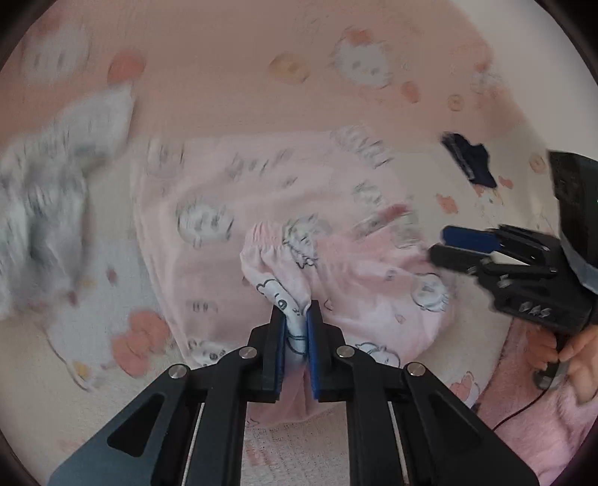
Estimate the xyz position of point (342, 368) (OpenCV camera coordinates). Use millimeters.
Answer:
(17, 45, 76)

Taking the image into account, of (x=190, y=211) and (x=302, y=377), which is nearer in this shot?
(x=302, y=377)

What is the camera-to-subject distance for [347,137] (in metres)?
0.312

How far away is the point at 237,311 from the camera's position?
159 millimetres

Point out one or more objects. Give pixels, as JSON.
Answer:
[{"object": "pink printed garment", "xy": [261, 209]}, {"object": "crumpled grey-white garment", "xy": [56, 186]}, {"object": "small dark cloth", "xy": [471, 160]}, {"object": "fuzzy pink fabric", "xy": [538, 429]}]

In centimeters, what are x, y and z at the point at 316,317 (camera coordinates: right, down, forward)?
(1.0, 3.4, 11.2)

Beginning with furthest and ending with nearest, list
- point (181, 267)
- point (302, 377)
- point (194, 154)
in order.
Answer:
point (194, 154) > point (181, 267) > point (302, 377)

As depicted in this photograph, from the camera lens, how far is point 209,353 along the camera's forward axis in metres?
0.139

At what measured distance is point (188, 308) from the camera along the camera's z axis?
0.505 feet

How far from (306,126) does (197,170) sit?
0.527 feet

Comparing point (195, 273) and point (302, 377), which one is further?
point (195, 273)

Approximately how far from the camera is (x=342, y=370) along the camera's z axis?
7.5 cm

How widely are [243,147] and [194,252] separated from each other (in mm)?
147

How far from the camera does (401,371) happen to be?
0.072 metres

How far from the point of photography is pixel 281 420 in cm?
11.9

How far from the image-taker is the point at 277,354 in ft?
0.277

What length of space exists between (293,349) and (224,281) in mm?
87

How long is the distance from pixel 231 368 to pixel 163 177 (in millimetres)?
209
